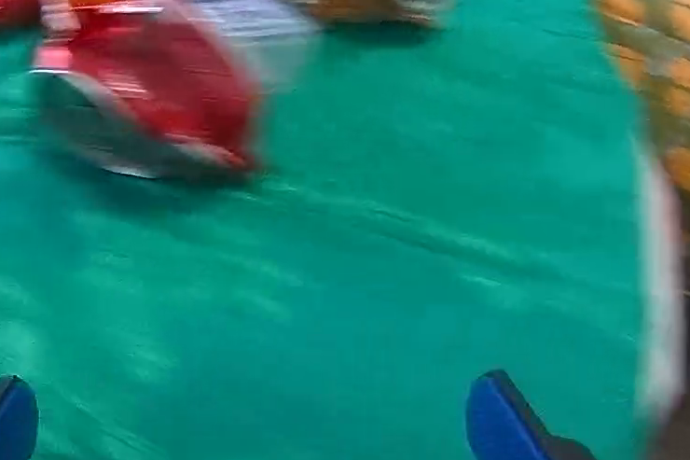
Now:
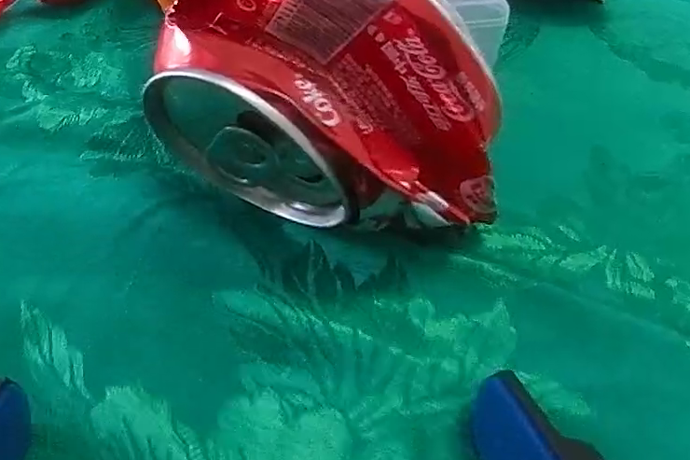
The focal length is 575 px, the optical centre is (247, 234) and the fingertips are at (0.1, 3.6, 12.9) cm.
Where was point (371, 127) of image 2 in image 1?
[164, 105]
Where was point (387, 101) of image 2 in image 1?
[177, 88]
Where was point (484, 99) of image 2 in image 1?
[246, 86]
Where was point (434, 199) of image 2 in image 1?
[206, 148]
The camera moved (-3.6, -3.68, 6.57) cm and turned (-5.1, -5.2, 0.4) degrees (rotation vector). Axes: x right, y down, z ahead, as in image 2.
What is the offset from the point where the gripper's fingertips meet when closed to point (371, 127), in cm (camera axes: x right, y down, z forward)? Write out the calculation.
Same point in image 1: (164, 105)
Lens distortion: small
With the camera's turn undone = (164, 105) rotated by (5.1, 5.2, -0.4) degrees = (214, 52)
Parallax in x = 214 - 371 = -157 px
Pixels from centre = 214 - 247 = -33 px
Depth = (focal length * move right - pixels from centre * move ahead) / parallax = (575 * (-3.6) - (-33) * 6.57) / (-157) = (-2070 - (-216.81)) / (-157) = -1853.19 / (-157) = 11.8 cm
Right of the camera = (x - centre x) * depth / focal length = (371 - 247) * 11.8 / 575 = 2.5 cm
Down from the camera = (y - centre y) * depth / focal length = (127 - 234) * 11.8 / 575 = -2.2 cm
Offset = (right, down, depth) - fingertips = (2.5, -2.2, 11.8) - (0.1, 3.6, 12.9) = (2.4, -5.8, -1.1) cm
Between the fingers? no
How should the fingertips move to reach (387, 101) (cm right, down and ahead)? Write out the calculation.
Same point in image 1: (177, 88)
Lens distortion: small
With the camera's turn undone = (177, 88) rotated by (5.1, 5.2, -0.4) degrees = (227, 34)
Parallax in x = 227 - 387 = -160 px
Pixels from centre = 227 - 247 = -20 px
Depth = (focal length * move right - pixels from centre * move ahead) / parallax = (575 * (-3.6) - (-20) * 6.57) / (-160) = (-2070 - (-131.4)) / (-160) = -1938.6 / (-160) = 12.1 cm
Right of the camera: about 3.1 cm
Down from the camera: about -2.9 cm
Offset = (right, down, depth) - fingertips = (3.1, -2.9, 12.1) - (0.1, 3.6, 12.9) = (3.0, -6.5, -0.8) cm
Between the fingers? no
